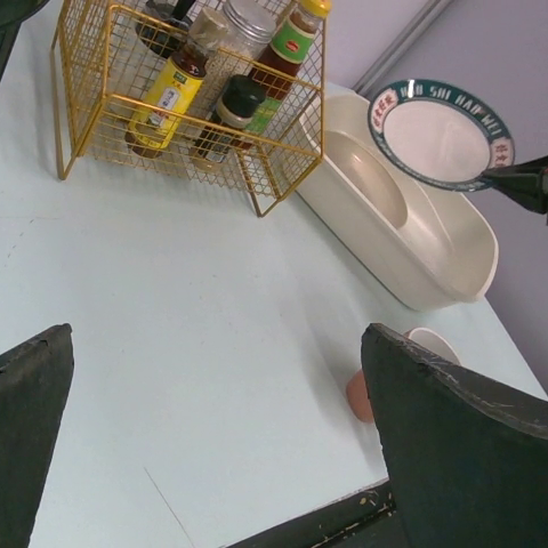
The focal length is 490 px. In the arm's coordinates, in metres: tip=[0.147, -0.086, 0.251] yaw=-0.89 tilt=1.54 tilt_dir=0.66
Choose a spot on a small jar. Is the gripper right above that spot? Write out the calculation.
Small jar: at (243, 96)
Going straight down, the gripper lands at: (30, 507)
Error right in the picture ≈ 0.097 m
Error up in the picture ≈ 0.366 m
Picture right, in the arm's axes = (cos(yaw), sin(yaw)) = (cos(-0.89), sin(-0.89)) = (0.629, -0.777)
Picture up, in the arm's axes = (-sin(yaw), cos(yaw)) = (0.777, 0.629)
Move = error right × picture right + error up × picture up = 0.097 × (0.629, -0.777) + 0.366 × (0.777, 0.629) = (0.345, 0.155) m
Target = tip + move = (0.147, -0.086) + (0.345, 0.155) = (0.492, 0.069) m
Distance to move = √(0.345² + 0.155²) = 0.378 m
Lined up (within 0.02 m)? 0.378 ≥ 0.02, so no
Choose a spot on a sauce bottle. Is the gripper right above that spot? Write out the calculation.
Sauce bottle: at (152, 126)
Going straight down, the gripper lands at: (30, 507)
Error right in the picture ≈ 0.025 m
Error up in the picture ≈ 0.335 m
Picture right, in the arm's axes = (cos(yaw), sin(yaw)) = (cos(-0.89), sin(-0.89)) = (0.629, -0.777)
Picture up, in the arm's axes = (-sin(yaw), cos(yaw)) = (0.777, 0.629)
Move = error right × picture right + error up × picture up = 0.025 × (0.629, -0.777) + 0.335 × (0.777, 0.629) = (0.276, 0.191) m
Target = tip + move = (0.147, -0.086) + (0.276, 0.191) = (0.423, 0.105) m
Distance to move = √(0.276² + 0.191²) = 0.336 m
Lined up (within 0.02 m)? 0.336 ≥ 0.02, so no
